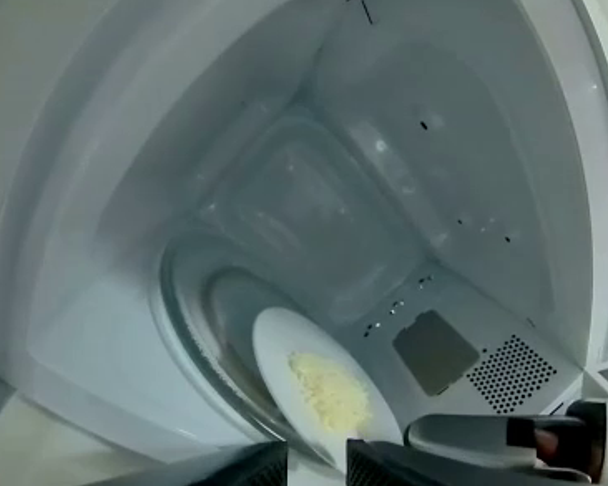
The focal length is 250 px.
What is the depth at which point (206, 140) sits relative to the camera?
209 millimetres

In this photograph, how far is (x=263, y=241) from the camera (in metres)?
0.334

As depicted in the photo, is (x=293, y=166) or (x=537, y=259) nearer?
(x=537, y=259)

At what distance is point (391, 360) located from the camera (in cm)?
27.4

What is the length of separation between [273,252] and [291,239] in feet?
0.099

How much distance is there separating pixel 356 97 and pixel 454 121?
95 mm

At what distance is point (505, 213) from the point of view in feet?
0.538

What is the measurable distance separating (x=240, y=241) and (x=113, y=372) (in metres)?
0.249

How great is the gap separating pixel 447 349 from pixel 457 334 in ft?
0.069

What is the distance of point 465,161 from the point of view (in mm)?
171

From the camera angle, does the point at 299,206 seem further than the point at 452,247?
Yes

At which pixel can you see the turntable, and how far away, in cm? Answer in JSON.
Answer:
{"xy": [188, 324], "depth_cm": 11.7}

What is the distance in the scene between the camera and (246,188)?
316 mm

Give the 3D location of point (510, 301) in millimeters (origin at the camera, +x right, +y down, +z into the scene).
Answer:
(207, 46, 201)

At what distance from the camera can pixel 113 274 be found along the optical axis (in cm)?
11.5

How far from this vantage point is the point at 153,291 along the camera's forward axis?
0.417ft

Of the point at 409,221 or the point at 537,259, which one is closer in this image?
the point at 537,259

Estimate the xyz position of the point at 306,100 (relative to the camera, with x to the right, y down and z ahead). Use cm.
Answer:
(0.1, -15.5, 26.9)
